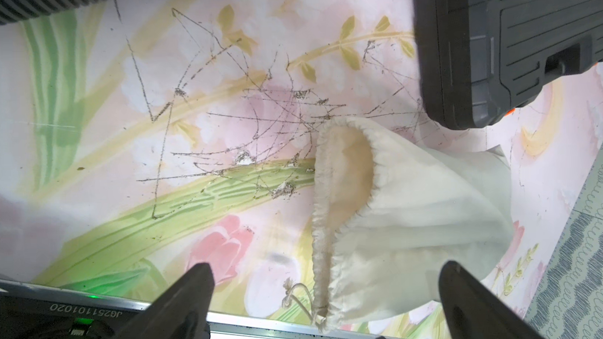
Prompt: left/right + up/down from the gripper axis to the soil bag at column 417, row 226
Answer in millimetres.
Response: It's 72 millimetres right and 61 millimetres down in the gripper's frame.

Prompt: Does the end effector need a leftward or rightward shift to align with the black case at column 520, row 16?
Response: Confirmed: right.

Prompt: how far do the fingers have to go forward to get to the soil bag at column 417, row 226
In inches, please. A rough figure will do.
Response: Approx. 3 inches.

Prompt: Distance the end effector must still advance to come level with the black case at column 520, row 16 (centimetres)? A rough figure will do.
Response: 21 centimetres ahead.

